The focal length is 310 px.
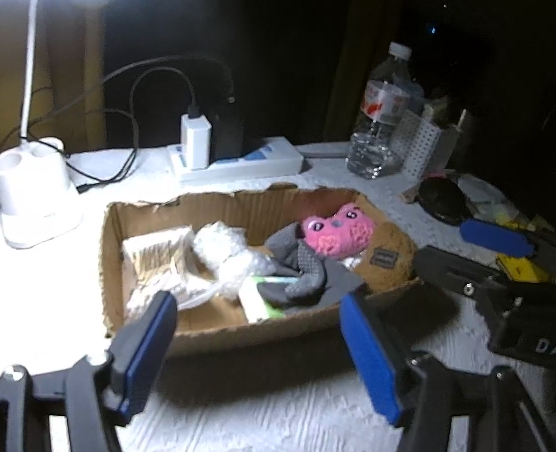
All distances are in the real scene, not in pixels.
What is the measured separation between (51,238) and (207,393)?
0.748 ft

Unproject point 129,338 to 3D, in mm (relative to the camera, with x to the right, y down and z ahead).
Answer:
(-45, 35, 82)

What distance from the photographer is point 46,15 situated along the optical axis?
27.2 centimetres

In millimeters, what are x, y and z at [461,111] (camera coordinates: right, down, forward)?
(374, -225, 508)

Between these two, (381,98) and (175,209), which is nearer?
(175,209)

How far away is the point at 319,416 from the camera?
0.681 ft

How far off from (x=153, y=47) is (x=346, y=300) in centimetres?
54.5

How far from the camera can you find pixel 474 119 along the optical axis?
50.2 cm

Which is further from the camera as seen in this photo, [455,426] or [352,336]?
[455,426]

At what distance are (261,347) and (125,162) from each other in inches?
11.69

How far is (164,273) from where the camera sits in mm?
223

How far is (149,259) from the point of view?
22.8 cm

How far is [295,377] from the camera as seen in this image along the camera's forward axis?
9.06 inches

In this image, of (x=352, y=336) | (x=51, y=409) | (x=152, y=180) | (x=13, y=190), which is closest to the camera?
(x=51, y=409)

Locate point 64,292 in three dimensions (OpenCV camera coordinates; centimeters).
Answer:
(-19.3, 6.2, 22.7)

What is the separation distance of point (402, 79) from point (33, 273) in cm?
52.1

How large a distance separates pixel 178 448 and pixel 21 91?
48.1 cm

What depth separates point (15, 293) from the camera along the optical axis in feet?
0.671

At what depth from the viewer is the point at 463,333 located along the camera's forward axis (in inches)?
11.53

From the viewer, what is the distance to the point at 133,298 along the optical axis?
0.216 metres

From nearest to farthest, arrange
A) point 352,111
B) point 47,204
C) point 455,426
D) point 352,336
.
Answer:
1. point 352,336
2. point 455,426
3. point 47,204
4. point 352,111

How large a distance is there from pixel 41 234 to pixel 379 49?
1.081 meters

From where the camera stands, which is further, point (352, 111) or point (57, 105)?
point (352, 111)
